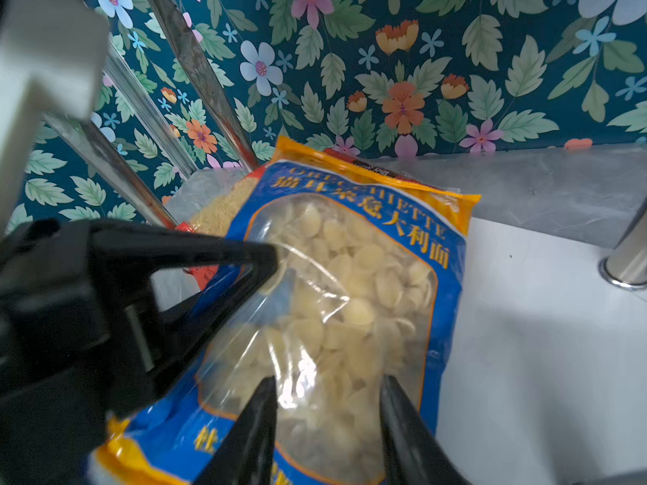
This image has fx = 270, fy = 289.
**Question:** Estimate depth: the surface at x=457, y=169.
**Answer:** About 17.0 in

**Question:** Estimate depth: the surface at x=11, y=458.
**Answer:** About 2.6 in

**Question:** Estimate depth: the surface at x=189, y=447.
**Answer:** About 5.1 in

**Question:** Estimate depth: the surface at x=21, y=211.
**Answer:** About 19.9 in

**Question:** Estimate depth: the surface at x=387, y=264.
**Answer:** About 6.5 in

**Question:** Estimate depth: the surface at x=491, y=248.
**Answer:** About 10.0 in

